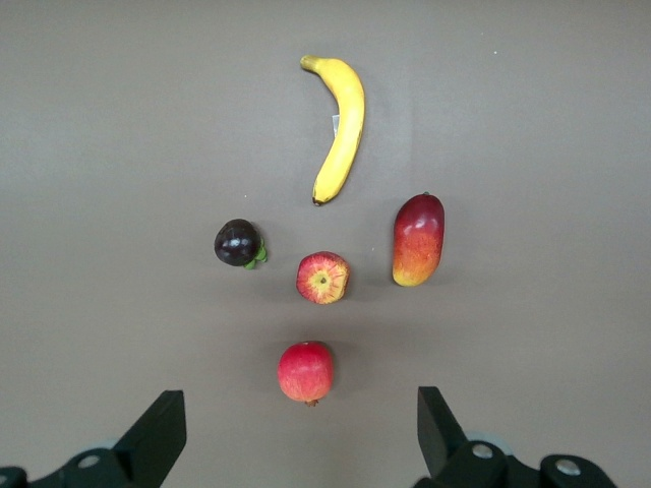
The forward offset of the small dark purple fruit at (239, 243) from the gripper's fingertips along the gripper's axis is 34 cm.
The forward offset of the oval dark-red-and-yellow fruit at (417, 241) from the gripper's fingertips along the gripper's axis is 33 cm.
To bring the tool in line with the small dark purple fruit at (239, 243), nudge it left.
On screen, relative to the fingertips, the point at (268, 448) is lower.
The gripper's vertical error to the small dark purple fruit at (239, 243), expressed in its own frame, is 4 cm up.
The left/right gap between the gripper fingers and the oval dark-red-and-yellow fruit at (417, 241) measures 12 cm right.
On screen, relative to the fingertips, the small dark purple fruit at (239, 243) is higher.
